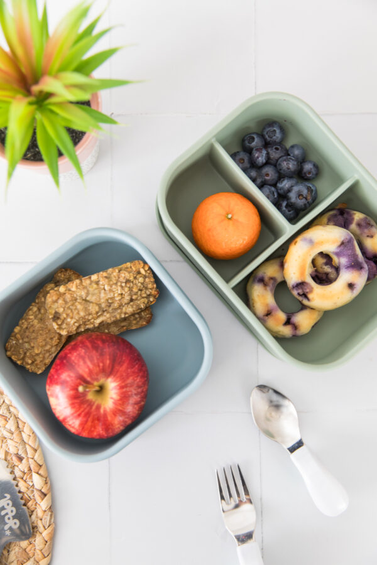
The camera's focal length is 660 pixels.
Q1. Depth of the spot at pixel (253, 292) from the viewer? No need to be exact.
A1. 50 cm

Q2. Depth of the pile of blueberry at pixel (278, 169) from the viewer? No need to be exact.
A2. 50 cm

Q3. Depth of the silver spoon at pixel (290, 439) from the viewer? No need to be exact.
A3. 52 cm

